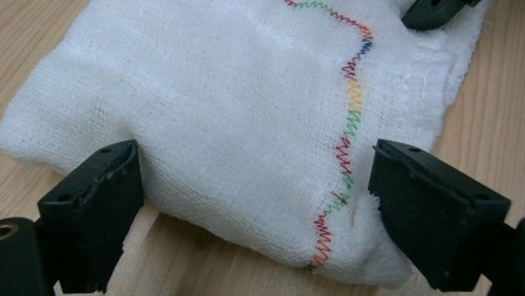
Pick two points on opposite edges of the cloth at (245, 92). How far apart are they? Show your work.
Actual size ≈ 12.7 cm
Edges: (62, 40), (431, 146)
Size in the image = sqrt((431 - 62)^2 + (146 - 40)^2) = 384 px
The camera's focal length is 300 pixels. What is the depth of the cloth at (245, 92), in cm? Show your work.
Depth = focal length * actual size / size in the image = 300 * 12.7 / 384 = 9.9 cm
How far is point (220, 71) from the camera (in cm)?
9.8
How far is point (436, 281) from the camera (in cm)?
7.0
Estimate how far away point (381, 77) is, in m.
0.10
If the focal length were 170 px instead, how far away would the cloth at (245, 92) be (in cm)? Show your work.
Depth = focal length * actual size / size in the image = 170 * 12.7 / 384 = 5.6 cm
